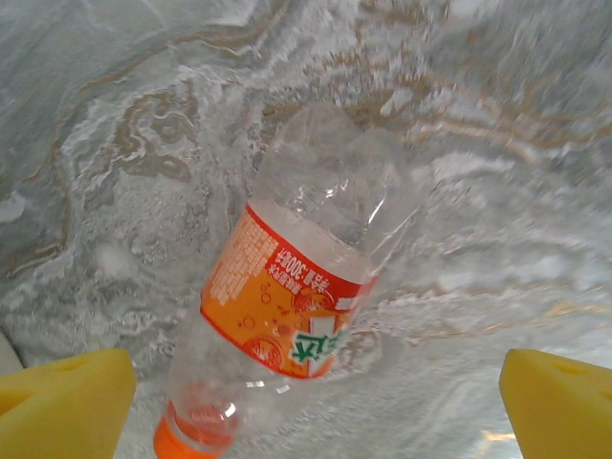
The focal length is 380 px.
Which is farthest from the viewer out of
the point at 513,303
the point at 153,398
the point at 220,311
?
the point at 153,398

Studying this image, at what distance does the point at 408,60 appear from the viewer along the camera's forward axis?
169mm

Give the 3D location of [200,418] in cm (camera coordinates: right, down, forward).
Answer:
(-4.2, 7.1, 14.1)

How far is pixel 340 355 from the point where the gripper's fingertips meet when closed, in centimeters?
8.4

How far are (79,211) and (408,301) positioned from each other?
0.557 ft

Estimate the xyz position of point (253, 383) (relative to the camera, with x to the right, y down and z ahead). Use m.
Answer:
(-0.021, 0.056, 0.136)

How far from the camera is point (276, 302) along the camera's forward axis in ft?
0.402

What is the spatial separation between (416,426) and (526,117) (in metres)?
0.145

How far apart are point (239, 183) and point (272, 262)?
7.0 centimetres

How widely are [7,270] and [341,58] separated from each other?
20.4 centimetres

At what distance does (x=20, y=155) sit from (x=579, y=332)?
28.4 centimetres

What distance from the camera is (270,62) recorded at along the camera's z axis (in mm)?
179

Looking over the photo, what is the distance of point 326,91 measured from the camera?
175 mm

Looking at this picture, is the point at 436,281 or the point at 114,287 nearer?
the point at 436,281

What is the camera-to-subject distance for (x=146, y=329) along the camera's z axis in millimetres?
186

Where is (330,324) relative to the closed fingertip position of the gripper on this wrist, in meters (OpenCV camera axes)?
(0.005, -0.004, 0.032)

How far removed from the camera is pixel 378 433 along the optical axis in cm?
16.9

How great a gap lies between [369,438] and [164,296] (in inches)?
4.63

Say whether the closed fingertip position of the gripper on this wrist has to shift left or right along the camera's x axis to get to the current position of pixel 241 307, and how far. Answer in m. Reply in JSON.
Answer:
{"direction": "left", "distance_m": 0.025}

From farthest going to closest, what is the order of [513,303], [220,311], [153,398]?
[153,398], [513,303], [220,311]

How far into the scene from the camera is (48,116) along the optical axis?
19.5cm

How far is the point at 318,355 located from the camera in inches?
5.08

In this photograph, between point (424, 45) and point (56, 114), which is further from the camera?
point (56, 114)

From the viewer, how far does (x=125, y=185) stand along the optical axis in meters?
0.188

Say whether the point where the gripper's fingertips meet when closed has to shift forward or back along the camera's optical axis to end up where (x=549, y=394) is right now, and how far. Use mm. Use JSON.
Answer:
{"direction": "back", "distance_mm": 18}

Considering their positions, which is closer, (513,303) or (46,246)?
(513,303)

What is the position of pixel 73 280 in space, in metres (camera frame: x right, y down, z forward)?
(-0.123, 0.026, 0.192)
